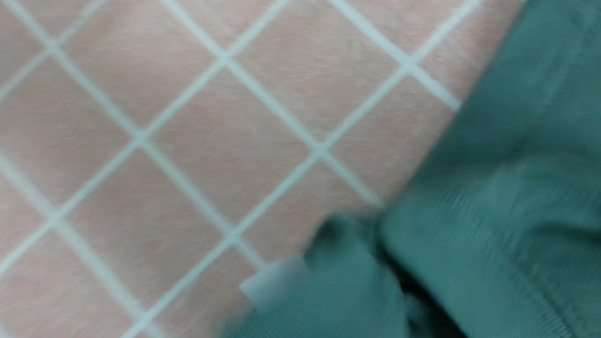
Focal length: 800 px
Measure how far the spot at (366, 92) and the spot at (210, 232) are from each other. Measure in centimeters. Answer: Around 6.4 cm, point to point.
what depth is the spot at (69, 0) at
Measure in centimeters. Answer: 28.1 cm.
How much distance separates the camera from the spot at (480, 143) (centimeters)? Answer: Maybe 22.8 cm.
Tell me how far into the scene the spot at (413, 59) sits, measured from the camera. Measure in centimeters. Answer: Approximately 24.6 cm.
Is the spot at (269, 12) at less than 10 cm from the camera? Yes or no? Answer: No
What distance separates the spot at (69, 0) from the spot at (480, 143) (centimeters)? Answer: They're about 14.9 cm apart.
